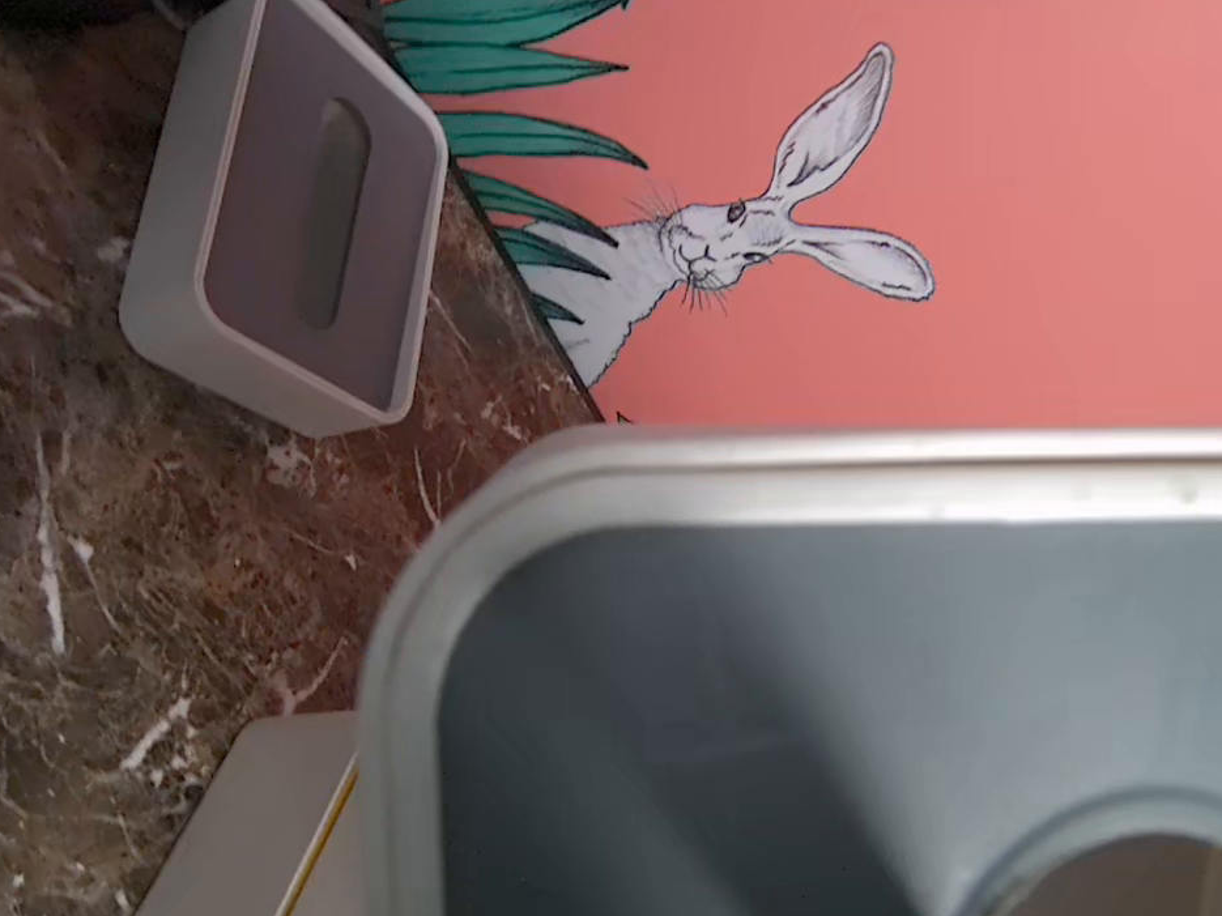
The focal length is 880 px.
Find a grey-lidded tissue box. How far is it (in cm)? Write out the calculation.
Location: (280, 260)
Opposite edges: (249, 408), (348, 25)
Apparent size = √((348 − 249)² + (408 − 25)²) = 396 px
Physical size ≈ 19.1 cm
Distance from the camera = focal length × physical size / apparent size = 880 × 19.1 / 396 = 42.4 cm
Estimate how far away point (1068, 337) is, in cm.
62.1
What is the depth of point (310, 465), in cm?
47.7
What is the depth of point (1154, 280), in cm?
57.7
